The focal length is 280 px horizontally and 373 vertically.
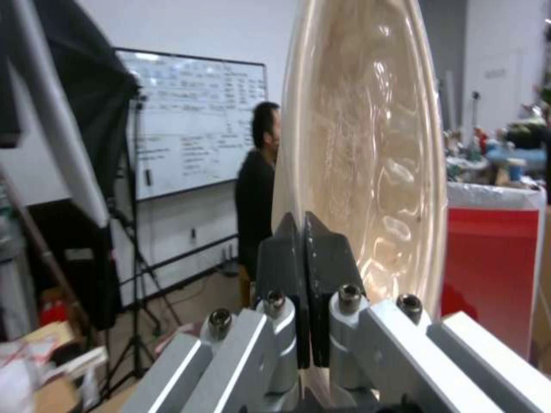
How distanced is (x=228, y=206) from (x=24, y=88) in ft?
7.529

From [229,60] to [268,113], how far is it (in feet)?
3.877

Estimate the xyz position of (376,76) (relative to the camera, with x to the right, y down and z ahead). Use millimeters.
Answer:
(71, -68, 191)

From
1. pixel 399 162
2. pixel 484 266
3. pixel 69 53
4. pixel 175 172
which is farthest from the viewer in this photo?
pixel 175 172

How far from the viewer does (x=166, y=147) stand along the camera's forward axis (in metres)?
2.371

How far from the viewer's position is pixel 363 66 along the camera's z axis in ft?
0.615

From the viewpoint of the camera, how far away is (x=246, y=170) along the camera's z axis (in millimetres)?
1896

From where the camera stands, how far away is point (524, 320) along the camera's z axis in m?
0.291

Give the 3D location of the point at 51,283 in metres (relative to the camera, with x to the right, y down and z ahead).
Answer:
(-1.678, 0.425, 2.096)

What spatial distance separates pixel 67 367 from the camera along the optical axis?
860 mm

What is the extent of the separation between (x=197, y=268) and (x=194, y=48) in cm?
159.7

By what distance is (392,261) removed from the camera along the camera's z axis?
189mm

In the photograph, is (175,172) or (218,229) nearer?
(175,172)

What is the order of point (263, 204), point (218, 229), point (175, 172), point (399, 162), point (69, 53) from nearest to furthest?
1. point (399, 162)
2. point (69, 53)
3. point (263, 204)
4. point (175, 172)
5. point (218, 229)

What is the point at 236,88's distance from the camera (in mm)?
2818

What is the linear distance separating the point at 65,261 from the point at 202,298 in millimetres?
1092

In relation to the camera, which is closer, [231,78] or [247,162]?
[247,162]

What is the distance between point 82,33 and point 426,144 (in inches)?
42.65

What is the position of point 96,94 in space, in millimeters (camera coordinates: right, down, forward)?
(-606, -291, 949)

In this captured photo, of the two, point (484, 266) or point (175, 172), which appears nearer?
point (484, 266)

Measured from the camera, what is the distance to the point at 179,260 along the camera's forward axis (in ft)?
9.020

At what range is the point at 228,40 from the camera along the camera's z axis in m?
2.763

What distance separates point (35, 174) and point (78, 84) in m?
1.567
